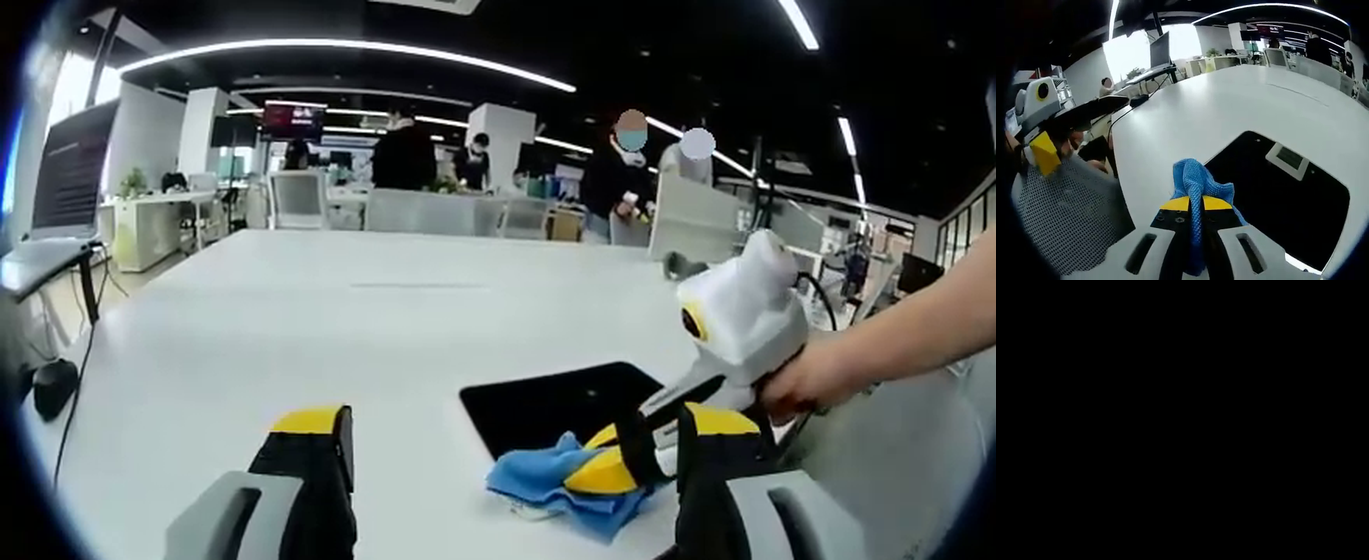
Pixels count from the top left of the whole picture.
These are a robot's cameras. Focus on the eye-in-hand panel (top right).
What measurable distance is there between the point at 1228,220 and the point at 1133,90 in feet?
8.035

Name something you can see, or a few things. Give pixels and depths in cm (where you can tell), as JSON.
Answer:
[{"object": "mesh chair", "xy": [1066, 216]}, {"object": "mirror", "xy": [1276, 192]}, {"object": "white table", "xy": [1188, 125], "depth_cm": 26.0}, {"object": "blue cleaning cloth", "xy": [1195, 182], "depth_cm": 11.9}]

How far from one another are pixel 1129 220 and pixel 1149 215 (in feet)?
0.165

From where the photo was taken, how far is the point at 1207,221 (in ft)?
0.212

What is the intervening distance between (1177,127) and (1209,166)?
132 mm

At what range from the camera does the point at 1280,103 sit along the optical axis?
0.252 m

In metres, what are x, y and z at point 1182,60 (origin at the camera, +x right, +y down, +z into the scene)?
(-0.303, -3.181, 4.039)

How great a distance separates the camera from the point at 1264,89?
1.144ft

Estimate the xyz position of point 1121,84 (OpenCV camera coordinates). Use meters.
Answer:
(-1.493, -1.240, 2.129)

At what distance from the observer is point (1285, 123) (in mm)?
190

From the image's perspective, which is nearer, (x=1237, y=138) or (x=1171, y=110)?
(x=1237, y=138)

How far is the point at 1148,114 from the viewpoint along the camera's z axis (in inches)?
14.69

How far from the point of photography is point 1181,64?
4.096 m

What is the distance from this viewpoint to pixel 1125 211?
0.151 metres

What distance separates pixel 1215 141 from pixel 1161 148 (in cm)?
10.0

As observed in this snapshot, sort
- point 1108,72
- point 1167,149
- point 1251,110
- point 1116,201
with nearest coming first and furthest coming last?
point 1116,201, point 1167,149, point 1251,110, point 1108,72

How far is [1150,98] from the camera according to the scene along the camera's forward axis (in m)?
0.535

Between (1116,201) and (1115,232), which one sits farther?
(1116,201)
